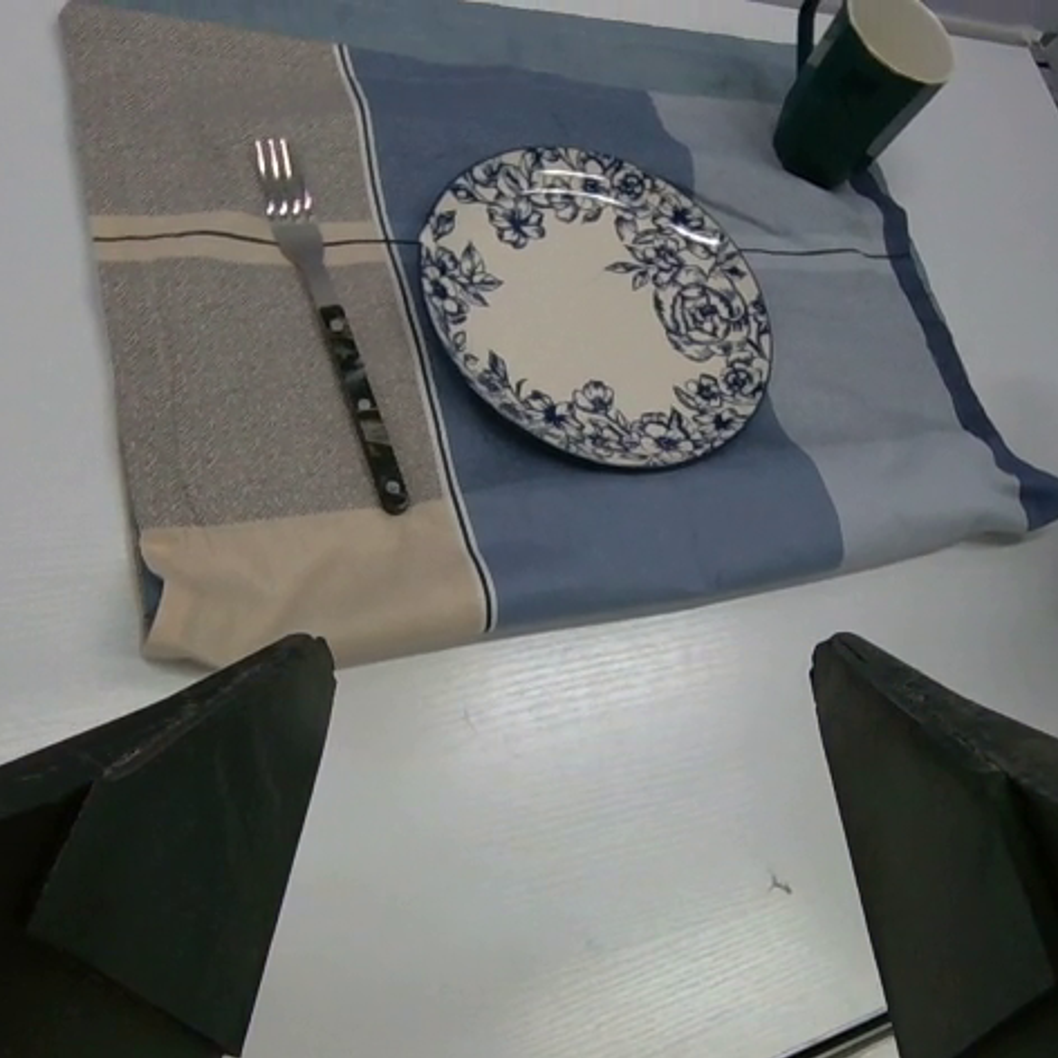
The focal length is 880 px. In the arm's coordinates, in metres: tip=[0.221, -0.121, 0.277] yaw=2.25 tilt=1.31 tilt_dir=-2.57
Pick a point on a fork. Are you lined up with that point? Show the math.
Fork: at (279, 173)
Spot straight below the gripper: (377, 812)
Gap right in the image ≈ -0.085 m
Gap up in the image ≈ 0.324 m
Image right, in the arm's axes = (cos(yaw), sin(yaw)) = (cos(2.25), sin(2.25)) = (-0.628, 0.778)
Image up, in the arm's axes = (-sin(yaw), cos(yaw)) = (-0.778, -0.628)
Move = gap right * image right + gap up * image up = -0.085 * (-0.628, 0.778) + 0.324 * (-0.778, -0.628) = (-0.199, -0.270) m
Target = tip + move = (0.221, -0.121) + (-0.199, -0.270) = (0.022, -0.391) m
Length of the move = sqrt((-0.199)^2 + (-0.270)^2) = 0.335 m
Lined up (within 0.02 m)? 0.335 >= 0.02, so no
